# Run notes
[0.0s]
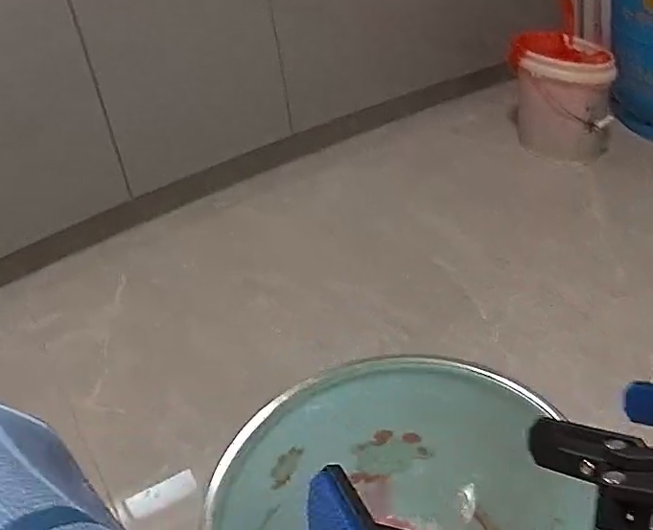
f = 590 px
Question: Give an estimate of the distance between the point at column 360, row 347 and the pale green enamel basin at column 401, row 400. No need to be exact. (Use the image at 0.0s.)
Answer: 58 centimeters

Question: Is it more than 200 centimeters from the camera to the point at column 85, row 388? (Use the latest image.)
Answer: Nope

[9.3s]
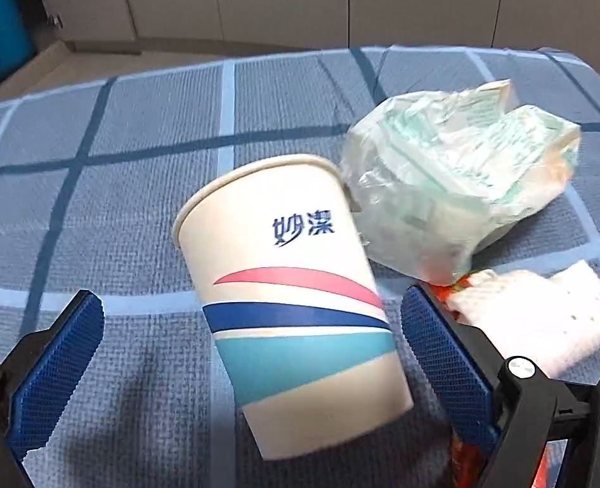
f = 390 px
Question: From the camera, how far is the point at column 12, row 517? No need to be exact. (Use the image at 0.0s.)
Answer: 17 centimeters

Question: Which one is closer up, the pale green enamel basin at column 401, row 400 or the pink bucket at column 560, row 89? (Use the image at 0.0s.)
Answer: The pale green enamel basin

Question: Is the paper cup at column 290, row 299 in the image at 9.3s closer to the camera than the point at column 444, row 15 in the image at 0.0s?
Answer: Yep

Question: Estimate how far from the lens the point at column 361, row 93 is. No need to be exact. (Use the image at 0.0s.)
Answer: 143 centimeters

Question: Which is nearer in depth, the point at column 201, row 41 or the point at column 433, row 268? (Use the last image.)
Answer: The point at column 433, row 268

